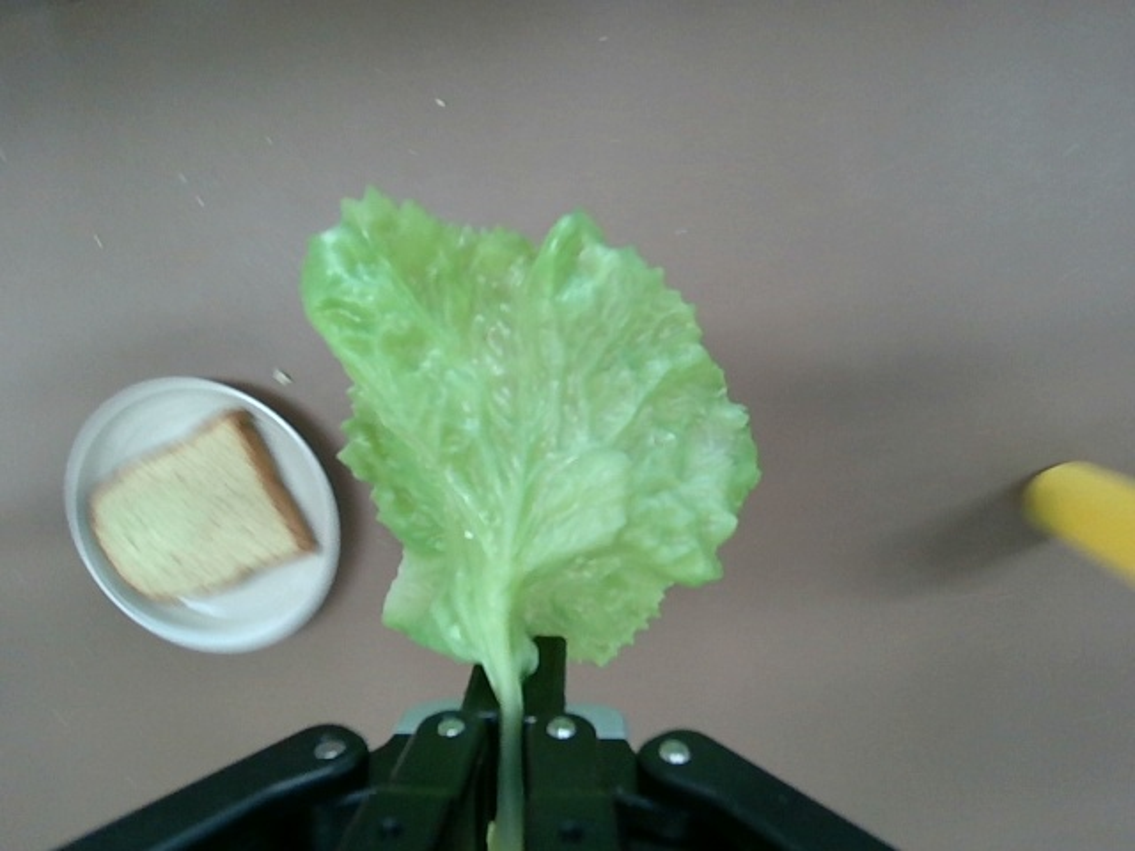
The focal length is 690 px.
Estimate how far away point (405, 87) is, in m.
0.44
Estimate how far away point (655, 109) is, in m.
0.43
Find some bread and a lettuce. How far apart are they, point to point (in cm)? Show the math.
Bread: at (199, 515), depth ~ 47.7 cm
Lettuce: at (550, 438), depth ~ 15.7 cm
Offset in the image plane ~ 26.2 cm
Depth offset = 47.7 - 15.7 = 32.0 cm
Total distance = sqrt(offset in the image plane**2 + depth offset**2) = sqrt(26.2**2 + 32.0**2) = 41.4 cm
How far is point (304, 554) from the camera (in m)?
0.49
